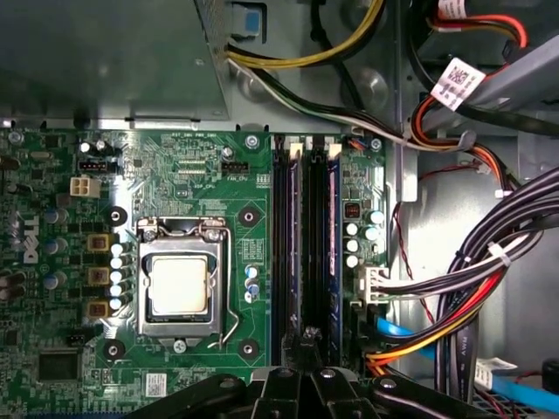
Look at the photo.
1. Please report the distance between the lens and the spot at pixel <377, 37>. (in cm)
21.8 centimetres.
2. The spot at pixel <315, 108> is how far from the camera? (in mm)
199 millimetres.
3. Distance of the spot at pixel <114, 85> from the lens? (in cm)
15.7 centimetres.
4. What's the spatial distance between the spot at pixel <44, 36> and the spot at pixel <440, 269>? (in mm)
232 millimetres.
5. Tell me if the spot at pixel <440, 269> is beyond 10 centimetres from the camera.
Yes.
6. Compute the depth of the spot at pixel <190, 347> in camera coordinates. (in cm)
19.5 centimetres.
